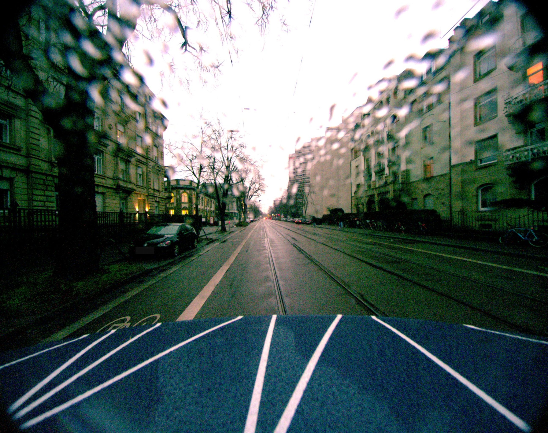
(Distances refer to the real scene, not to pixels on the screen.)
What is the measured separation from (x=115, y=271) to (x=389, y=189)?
26239mm

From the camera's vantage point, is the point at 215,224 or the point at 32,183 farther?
the point at 215,224

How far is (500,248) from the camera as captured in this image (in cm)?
860

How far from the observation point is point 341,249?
9.45 metres

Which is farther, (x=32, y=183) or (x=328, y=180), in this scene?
(x=328, y=180)

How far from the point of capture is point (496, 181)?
14.3 meters

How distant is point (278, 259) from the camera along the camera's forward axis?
771 centimetres

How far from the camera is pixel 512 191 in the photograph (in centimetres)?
1311

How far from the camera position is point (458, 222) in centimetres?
1682

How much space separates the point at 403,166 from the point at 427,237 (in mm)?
13462

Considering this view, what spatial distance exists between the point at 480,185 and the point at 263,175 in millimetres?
39562

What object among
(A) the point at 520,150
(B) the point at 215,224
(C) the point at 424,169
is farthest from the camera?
(B) the point at 215,224

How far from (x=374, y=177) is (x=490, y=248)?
72.7 feet

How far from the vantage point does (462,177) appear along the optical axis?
16539 mm

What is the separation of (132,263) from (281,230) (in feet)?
55.1

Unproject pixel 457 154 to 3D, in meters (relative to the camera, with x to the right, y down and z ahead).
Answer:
(16.00, -5.58, 16.87)

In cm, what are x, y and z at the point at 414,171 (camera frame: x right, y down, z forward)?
(1592, -537, 2190)

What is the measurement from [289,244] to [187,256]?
578 centimetres

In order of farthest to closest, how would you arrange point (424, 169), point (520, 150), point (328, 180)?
point (328, 180) > point (424, 169) > point (520, 150)

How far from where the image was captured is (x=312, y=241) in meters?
12.8

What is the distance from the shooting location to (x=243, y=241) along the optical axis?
1353cm

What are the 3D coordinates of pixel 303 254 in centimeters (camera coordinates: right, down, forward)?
(126, 159, 845)

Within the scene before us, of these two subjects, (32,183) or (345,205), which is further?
(345,205)
